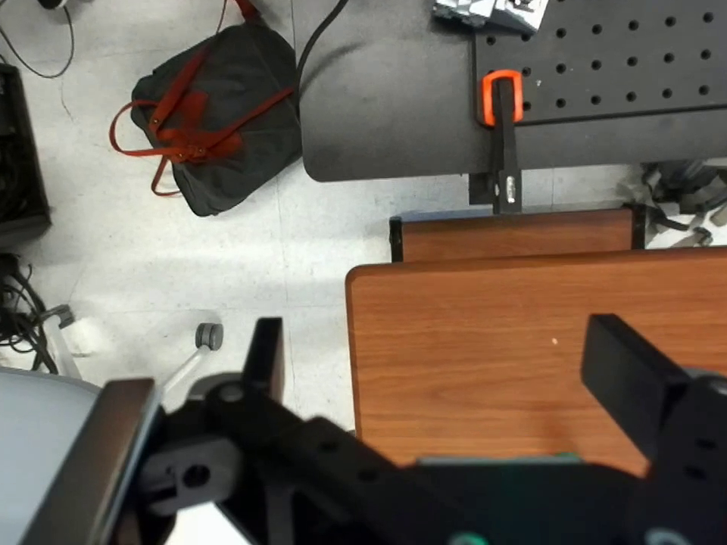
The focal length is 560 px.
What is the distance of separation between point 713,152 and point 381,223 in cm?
88.2

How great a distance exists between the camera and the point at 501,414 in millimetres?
554

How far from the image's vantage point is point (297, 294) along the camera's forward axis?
1342 millimetres

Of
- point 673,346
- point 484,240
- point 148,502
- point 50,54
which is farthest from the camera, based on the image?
point 50,54

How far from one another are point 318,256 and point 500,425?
32.20 inches

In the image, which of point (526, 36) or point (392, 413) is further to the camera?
point (392, 413)

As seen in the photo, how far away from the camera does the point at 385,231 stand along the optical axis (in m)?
1.287

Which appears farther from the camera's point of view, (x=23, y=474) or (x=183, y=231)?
(x=183, y=231)

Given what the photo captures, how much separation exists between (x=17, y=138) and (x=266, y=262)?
2.055ft

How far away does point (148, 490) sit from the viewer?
0.097 meters

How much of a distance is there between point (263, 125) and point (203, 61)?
17.4 centimetres

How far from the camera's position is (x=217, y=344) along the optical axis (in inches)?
53.06

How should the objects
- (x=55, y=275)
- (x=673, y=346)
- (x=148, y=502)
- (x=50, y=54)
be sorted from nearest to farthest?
(x=148, y=502) < (x=673, y=346) < (x=50, y=54) < (x=55, y=275)

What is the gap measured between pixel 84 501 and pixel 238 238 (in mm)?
1262

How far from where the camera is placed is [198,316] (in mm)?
1367

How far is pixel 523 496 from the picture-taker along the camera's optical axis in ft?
0.294

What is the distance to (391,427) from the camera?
0.565 m

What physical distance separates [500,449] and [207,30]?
1.054 meters

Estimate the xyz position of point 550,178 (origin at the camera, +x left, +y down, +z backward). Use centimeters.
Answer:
(-38.9, -19.7, -117.7)

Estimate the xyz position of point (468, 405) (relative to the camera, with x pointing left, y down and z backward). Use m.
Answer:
(-0.103, 0.131, -0.554)

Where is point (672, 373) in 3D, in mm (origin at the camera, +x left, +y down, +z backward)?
(-70, 23, -130)

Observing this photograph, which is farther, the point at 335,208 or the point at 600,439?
the point at 335,208

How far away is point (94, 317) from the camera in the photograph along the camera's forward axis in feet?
4.515
